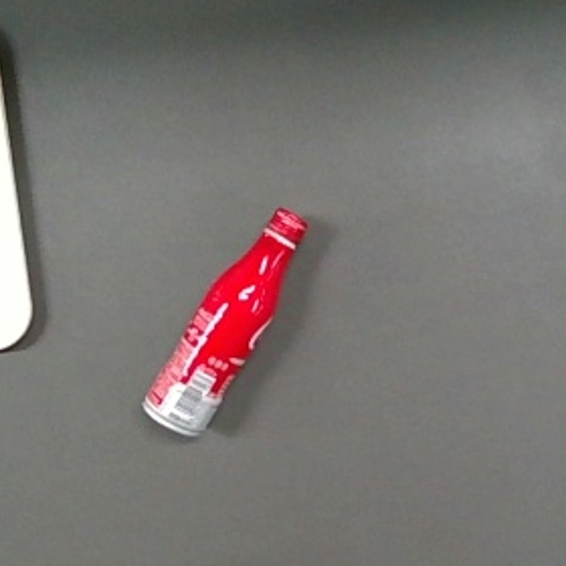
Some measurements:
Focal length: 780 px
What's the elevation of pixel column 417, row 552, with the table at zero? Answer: 0.000 m
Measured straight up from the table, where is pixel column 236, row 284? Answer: 0.045 m
